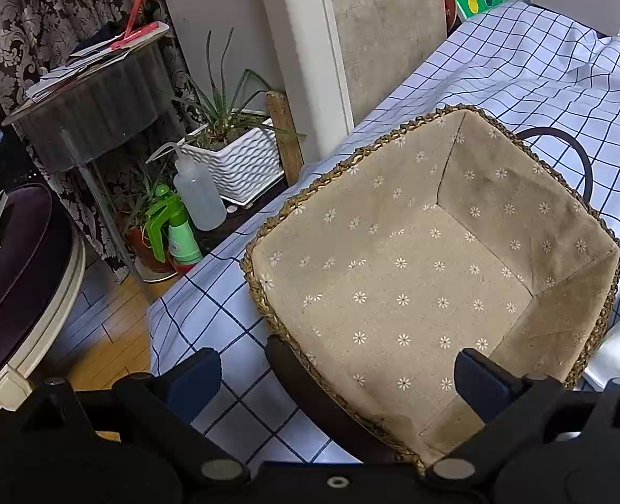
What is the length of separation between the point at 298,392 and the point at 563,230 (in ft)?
0.769

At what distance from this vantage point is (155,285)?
93.0cm

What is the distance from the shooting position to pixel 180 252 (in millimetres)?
780

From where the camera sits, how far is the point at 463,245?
1.022 ft

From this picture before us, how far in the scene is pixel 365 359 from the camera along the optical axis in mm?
261

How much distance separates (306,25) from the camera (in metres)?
0.438

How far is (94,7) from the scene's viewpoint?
26.34 inches

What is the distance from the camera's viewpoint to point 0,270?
50.4 cm

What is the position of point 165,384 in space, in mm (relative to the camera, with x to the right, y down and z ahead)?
(-40, 36, 99)

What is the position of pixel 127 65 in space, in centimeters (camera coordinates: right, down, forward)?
(-30.9, -30.9, 55.7)

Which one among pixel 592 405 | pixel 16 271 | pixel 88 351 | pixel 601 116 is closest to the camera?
pixel 592 405

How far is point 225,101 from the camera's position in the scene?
25.44 inches

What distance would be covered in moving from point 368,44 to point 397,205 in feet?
1.224

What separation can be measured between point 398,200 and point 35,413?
0.261 metres

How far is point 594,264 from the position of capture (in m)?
0.238

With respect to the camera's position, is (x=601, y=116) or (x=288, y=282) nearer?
(x=288, y=282)

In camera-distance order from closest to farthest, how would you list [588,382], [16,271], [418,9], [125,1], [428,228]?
1. [588,382]
2. [428,228]
3. [16,271]
4. [418,9]
5. [125,1]

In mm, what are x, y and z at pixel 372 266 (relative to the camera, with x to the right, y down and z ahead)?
(47, 11, 295)

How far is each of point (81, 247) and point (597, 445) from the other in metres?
0.857

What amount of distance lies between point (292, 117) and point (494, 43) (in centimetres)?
40.5

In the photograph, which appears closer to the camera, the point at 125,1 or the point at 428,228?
the point at 428,228

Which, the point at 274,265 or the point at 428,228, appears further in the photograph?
the point at 428,228

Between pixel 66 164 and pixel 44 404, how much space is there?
25.93 inches
